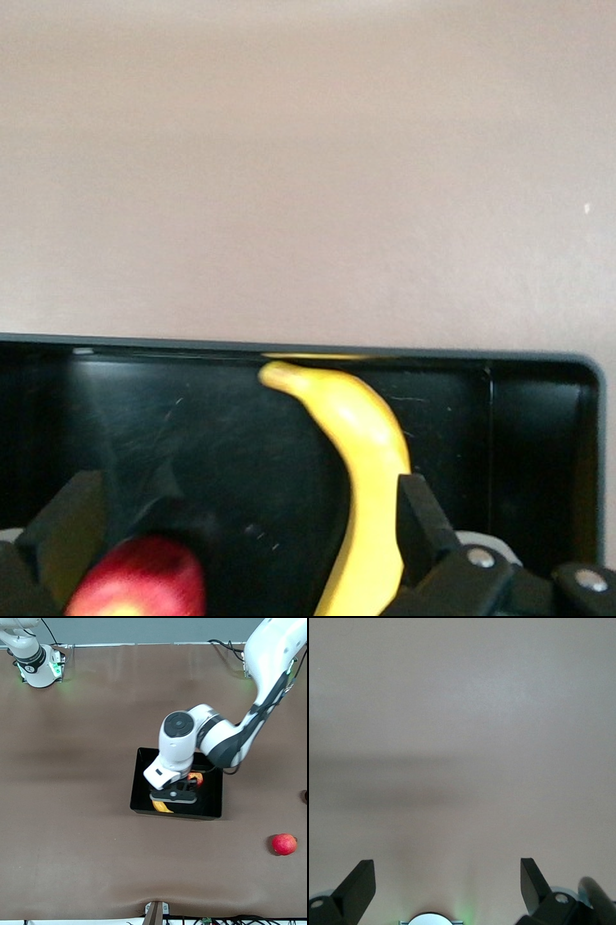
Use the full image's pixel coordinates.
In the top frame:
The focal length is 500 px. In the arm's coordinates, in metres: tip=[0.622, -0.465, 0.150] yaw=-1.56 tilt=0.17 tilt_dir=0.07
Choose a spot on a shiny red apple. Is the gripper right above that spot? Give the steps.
Shiny red apple: at (142, 580)
Spot straight below the gripper: (269, 431)
Gap right in the image ≈ -0.065 m
Gap up in the image ≈ -0.066 m
Image right, in the arm's axes = (cos(yaw), sin(yaw)) = (cos(-1.56), sin(-1.56)) = (0.011, -1.000)
Image up, in the arm's axes = (-sin(yaw), cos(yaw)) = (1.000, 0.011)
Move = gap right × image right + gap up × image up = -0.065 × (0.011, -1.000) + (-0.066) × (1.000, 0.011) = (-0.067, 0.064) m
Target = tip + move = (0.622, -0.465) + (-0.067, 0.064) = (0.555, -0.401) m
Distance to move = √((-0.067)² + 0.064²) = 0.093 m
Lined up (within 0.02 m)? 0.093 ≥ 0.02, so no
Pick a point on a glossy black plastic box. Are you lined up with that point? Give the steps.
Glossy black plastic box: at (8, 424)
Spot straight below the gripper: (269, 431)
Gap right in the image ≈ -0.157 m
Gap up in the image ≈ 0.011 m
Image right, in the arm's axes = (cos(yaw), sin(yaw)) = (cos(-1.56), sin(-1.56)) = (0.011, -1.000)
Image up, in the arm's axes = (-sin(yaw), cos(yaw)) = (1.000, 0.011)
Move = gap right × image right + gap up × image up = -0.157 × (0.011, -1.000) + 0.011 × (1.000, 0.011) = (0.009, 0.157) m
Target = tip + move = (0.622, -0.465) + (0.009, 0.157) = (0.631, -0.308) m
Distance to move = √(0.009² + 0.157²) = 0.157 m
Lined up (within 0.02 m)? 0.157 ≥ 0.02, so no
